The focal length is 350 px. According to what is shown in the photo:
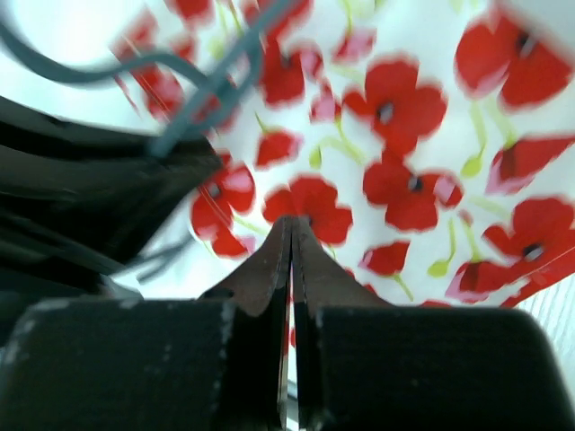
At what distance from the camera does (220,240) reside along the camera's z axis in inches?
12.20

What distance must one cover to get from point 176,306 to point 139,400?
0.011 m

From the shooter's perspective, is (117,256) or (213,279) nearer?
(117,256)

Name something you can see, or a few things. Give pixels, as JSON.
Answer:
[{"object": "hanger", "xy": [216, 85]}, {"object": "skirt", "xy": [404, 117]}]

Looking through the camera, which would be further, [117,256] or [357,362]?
[117,256]

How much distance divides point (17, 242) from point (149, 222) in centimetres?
6.1

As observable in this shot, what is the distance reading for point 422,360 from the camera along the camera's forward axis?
4.0 cm

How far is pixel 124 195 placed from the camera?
6.31 inches

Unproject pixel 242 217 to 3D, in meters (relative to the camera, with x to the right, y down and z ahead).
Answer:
(-0.046, 0.010, 0.296)

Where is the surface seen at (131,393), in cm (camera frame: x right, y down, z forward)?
(-1.9, 2.1, 3.8)

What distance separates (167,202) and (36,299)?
0.235 feet

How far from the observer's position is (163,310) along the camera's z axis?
0.044 m

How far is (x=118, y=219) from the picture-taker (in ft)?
0.525

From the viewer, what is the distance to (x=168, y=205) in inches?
7.29

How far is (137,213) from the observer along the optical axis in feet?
0.555

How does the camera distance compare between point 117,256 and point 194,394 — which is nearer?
point 194,394

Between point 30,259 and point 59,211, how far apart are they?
0.071 ft

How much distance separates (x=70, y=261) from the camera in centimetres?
14.6
